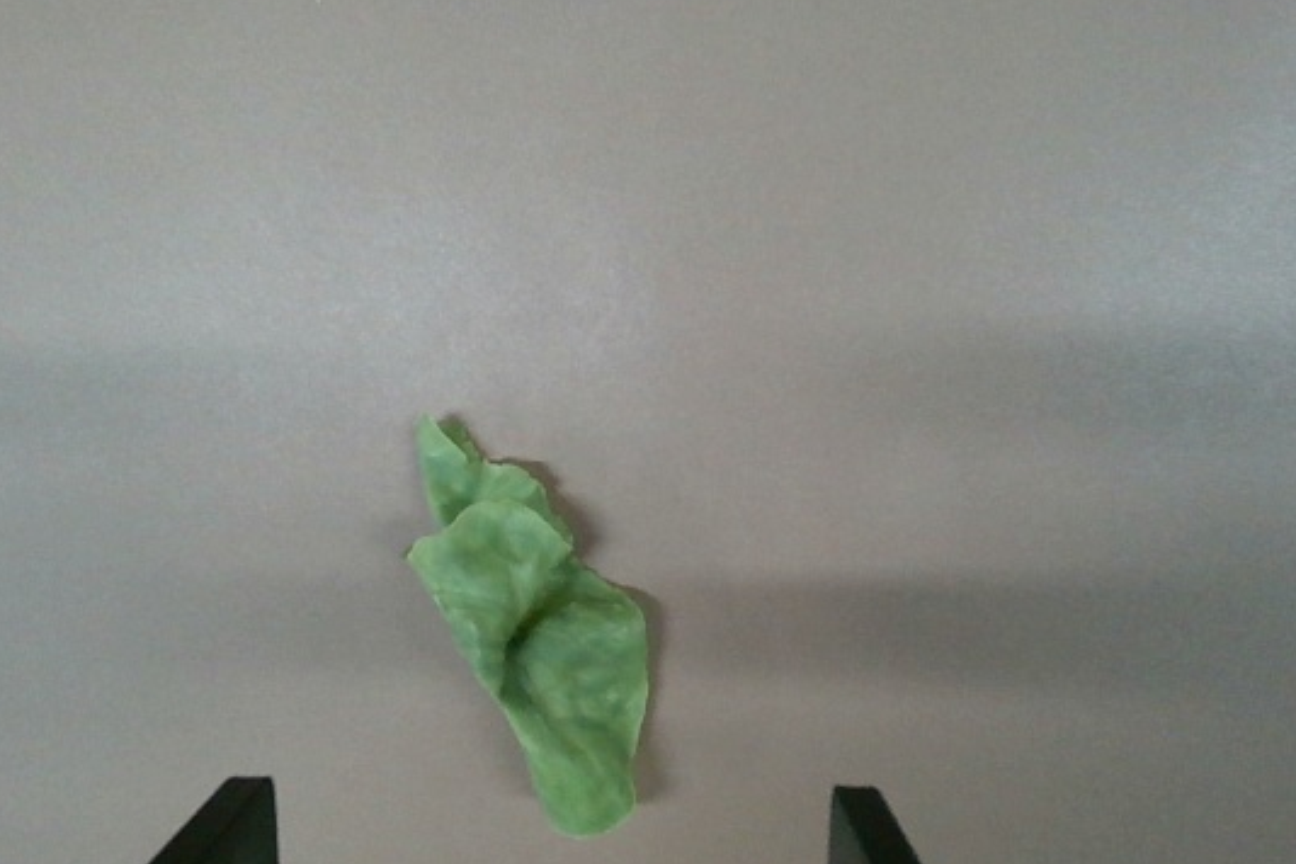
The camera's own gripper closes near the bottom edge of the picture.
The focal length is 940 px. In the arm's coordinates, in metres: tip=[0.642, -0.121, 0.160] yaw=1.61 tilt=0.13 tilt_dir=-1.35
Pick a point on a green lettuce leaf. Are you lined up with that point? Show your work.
Green lettuce leaf: at (554, 641)
Where the gripper would land: (646, 606)
Gap right in the image ≈ -0.028 m
Gap up in the image ≈ -0.008 m
Image right, in the arm's axes = (cos(yaw), sin(yaw)) = (cos(1.61), sin(1.61)) = (-0.039, 0.999)
Image up, in the arm's axes = (-sin(yaw), cos(yaw)) = (-0.999, -0.039)
Move = gap right × image right + gap up × image up = -0.028 × (-0.039, 0.999) + (-0.008) × (-0.999, -0.039) = (0.009, -0.028) m
New position = tip + move = (0.642, -0.121) + (0.009, -0.028) = (0.651, -0.149) m
Length of the move = √(0.009² + (-0.028)²) = 0.029 m
Lined up (within 0.02 m)? 0.029 ≥ 0.02, so no
